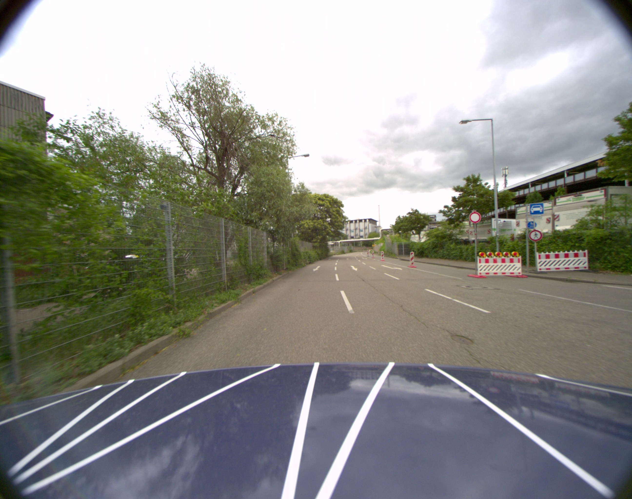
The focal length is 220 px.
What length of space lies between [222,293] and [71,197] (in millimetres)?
4767

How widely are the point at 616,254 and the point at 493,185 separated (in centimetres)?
1254

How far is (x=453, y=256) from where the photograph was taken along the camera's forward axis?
23397 millimetres

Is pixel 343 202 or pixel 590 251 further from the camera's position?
pixel 343 202

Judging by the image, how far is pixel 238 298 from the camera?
6994mm

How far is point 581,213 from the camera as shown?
13.3 metres

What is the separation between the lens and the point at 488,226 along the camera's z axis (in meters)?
22.6

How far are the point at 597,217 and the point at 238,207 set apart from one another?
20.8m

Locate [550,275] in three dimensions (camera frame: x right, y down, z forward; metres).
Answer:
(11.34, 1.14, 10.77)

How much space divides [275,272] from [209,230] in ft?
23.5

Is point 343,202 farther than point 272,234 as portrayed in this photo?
Yes

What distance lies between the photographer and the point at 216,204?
7.59 metres

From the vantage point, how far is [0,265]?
217cm

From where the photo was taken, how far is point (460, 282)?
32.8ft

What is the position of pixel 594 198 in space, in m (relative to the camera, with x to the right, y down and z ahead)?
(15.95, -3.09, 12.76)

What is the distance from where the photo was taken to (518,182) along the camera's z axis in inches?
2349

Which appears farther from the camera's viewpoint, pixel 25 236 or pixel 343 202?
pixel 343 202

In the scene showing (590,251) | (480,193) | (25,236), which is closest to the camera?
(25,236)

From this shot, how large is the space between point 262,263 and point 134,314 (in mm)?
7610

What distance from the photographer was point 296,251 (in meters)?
20.8

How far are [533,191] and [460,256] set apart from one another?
41968 millimetres

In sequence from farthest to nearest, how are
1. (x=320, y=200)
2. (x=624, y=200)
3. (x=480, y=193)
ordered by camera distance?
(x=320, y=200), (x=480, y=193), (x=624, y=200)

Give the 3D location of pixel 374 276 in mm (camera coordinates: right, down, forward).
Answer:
(3163, 1366, 12236)
